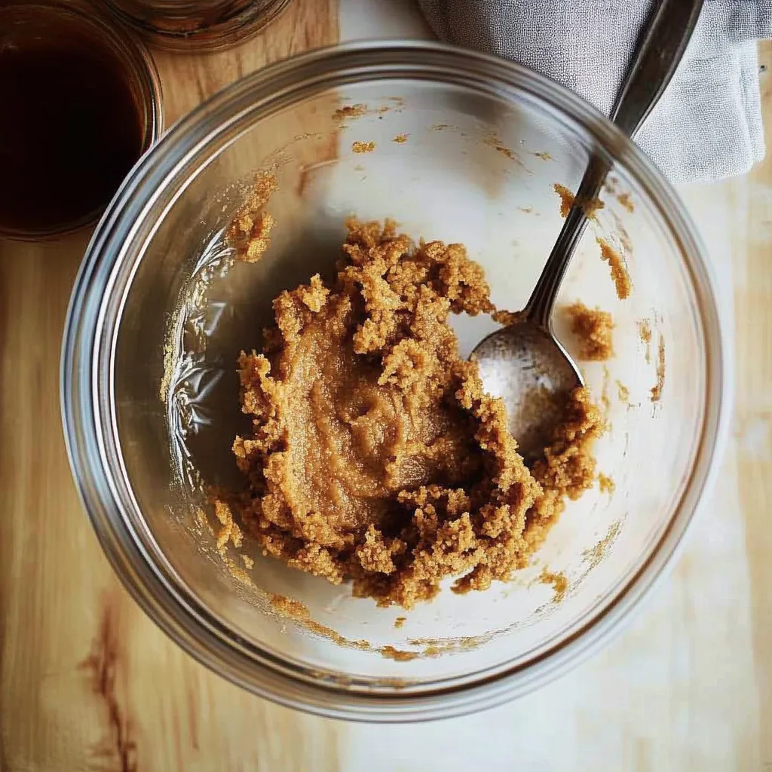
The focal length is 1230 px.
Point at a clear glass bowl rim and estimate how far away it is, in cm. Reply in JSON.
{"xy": [106, 314], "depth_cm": 38.2}
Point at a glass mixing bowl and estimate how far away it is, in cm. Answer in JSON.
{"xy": [219, 307], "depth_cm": 42.1}
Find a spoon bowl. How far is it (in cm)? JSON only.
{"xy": [528, 381], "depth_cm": 41.5}
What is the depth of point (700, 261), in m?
0.381
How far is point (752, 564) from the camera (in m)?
0.435
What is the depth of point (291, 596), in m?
0.414
